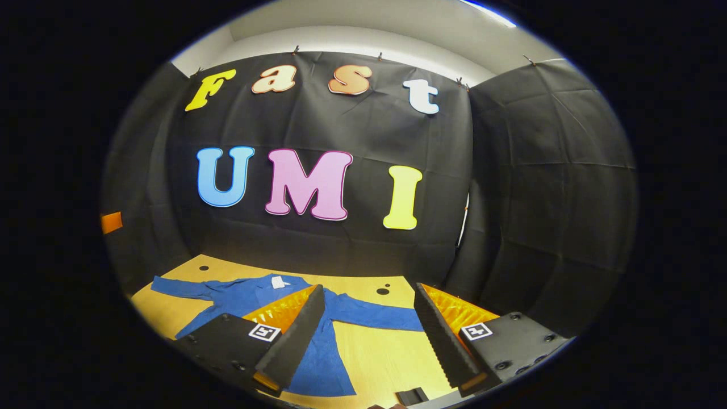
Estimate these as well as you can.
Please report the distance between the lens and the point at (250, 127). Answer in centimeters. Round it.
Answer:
It's 64 centimeters away.
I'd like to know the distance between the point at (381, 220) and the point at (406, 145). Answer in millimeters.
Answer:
approx 407 millimeters
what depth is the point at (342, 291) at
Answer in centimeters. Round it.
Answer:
The depth is 68 centimeters.
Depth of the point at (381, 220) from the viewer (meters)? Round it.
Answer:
That's 0.80 meters.
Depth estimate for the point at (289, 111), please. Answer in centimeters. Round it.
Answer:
The point at (289, 111) sits about 66 centimeters away.
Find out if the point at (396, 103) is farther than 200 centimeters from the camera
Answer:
No.
